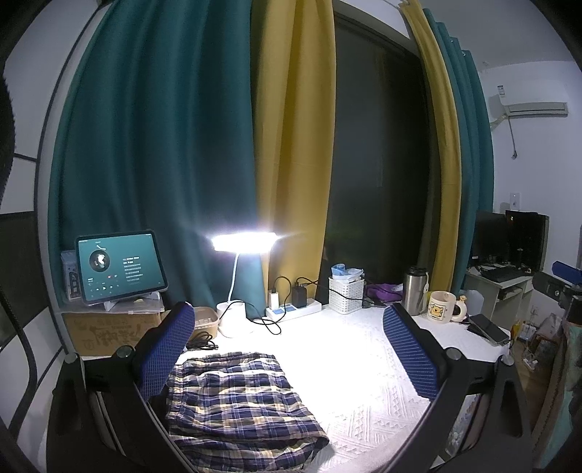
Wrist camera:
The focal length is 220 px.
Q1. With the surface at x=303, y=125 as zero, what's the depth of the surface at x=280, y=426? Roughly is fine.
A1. Approx. -35 cm

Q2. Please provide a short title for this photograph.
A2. A robot gripper faces a white table in a room with tall coloured curtains.

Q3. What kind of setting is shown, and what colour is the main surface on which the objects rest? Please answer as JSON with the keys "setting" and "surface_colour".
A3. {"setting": "indoor room", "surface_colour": "white"}

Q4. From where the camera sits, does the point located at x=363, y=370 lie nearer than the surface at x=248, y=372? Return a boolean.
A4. False

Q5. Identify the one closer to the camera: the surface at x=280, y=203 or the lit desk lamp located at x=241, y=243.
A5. The lit desk lamp located at x=241, y=243

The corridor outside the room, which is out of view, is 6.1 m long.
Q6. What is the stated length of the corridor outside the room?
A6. 6.1 m

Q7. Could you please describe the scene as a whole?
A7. A gripper with two ridged pads reaches towards a white surface holding a dark checked cloth, a mug, a metallic flask and several other items. Tall teal and yellow curtains frame a dark window behind it. A tablet showing a teal screen stands on the left, and further equipment is visible on the right.

